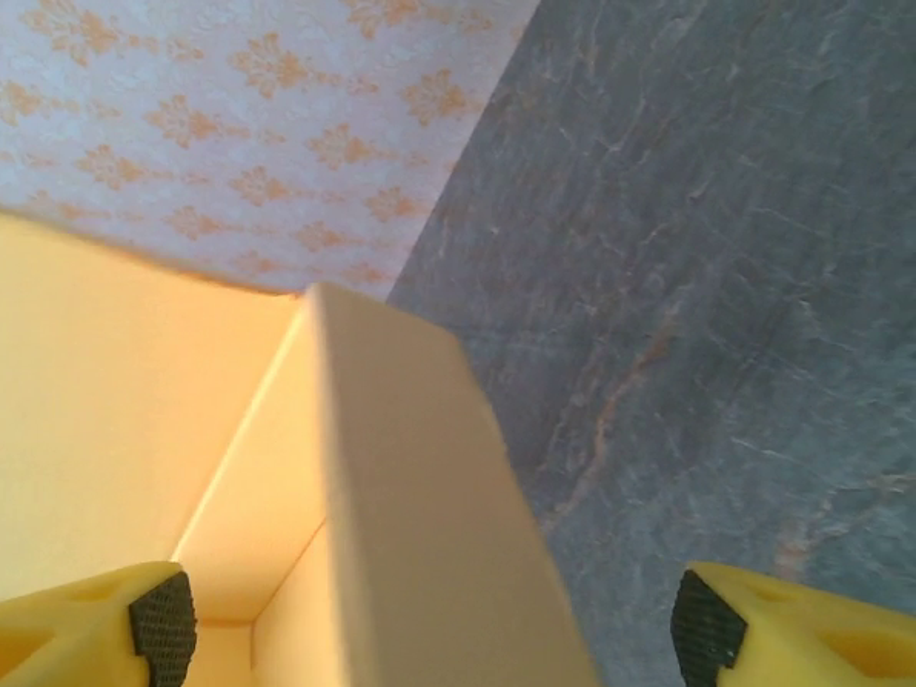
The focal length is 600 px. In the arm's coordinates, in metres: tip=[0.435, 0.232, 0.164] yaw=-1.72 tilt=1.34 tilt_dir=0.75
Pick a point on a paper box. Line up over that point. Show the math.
Paper box: at (303, 449)
Spot straight below the gripper: (432, 589)
Offset right in the picture ≈ -0.072 m
Offset up in the picture ≈ 0.026 m
Picture right, in the arm's axes = (cos(yaw), sin(yaw)) = (cos(-1.72), sin(-1.72)) = (-0.149, -0.989)
Picture up, in the arm's axes = (-sin(yaw), cos(yaw)) = (0.989, -0.149)
Move = offset right * picture right + offset up * picture up = -0.072 * (-0.149, -0.989) + 0.026 * (0.989, -0.149) = (0.036, 0.067) m
Goal = tip + move = (0.435, 0.232) + (0.036, 0.067) = (0.471, 0.299) m
Length of the move = sqrt(0.036^2 + 0.067^2) = 0.076 m
Lined up before the move (within 0.02 m)? 0.076 >= 0.02, so no
